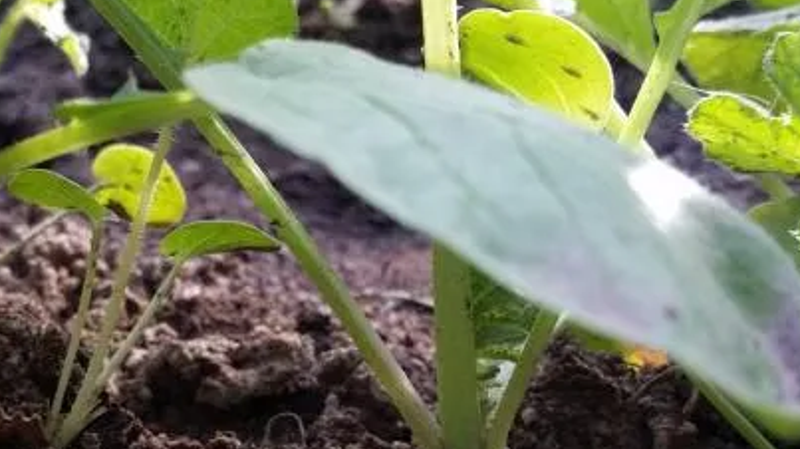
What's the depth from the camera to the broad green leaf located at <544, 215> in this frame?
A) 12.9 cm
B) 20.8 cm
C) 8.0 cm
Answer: B)
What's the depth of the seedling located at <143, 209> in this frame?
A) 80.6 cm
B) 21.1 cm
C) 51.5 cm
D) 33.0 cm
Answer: D)
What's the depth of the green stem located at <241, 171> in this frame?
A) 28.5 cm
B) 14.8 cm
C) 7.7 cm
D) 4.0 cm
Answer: A)
